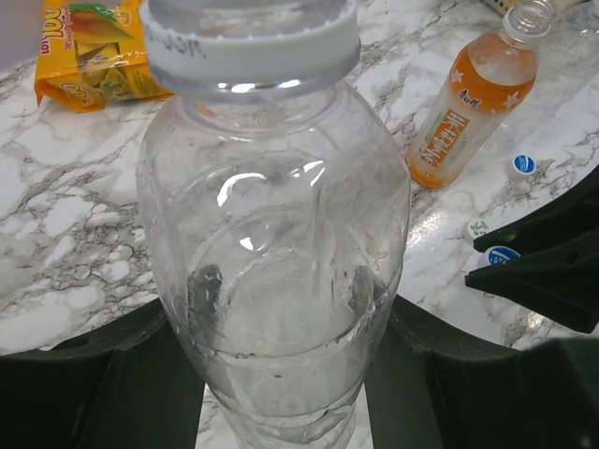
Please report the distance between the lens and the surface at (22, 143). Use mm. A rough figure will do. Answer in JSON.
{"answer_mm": 453}
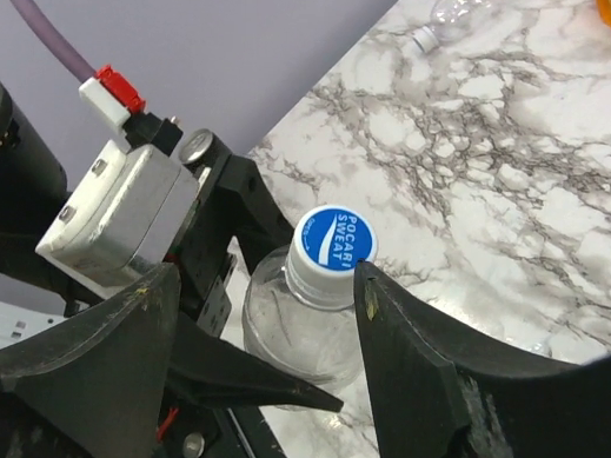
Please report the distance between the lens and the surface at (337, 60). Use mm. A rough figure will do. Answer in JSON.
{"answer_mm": 799}
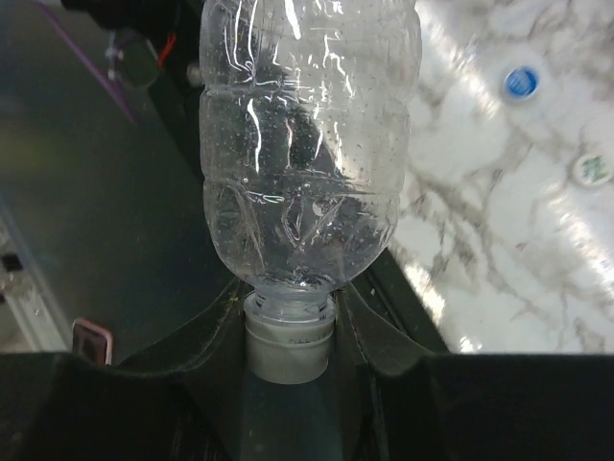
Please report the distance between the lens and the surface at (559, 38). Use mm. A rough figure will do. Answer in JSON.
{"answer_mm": 316}
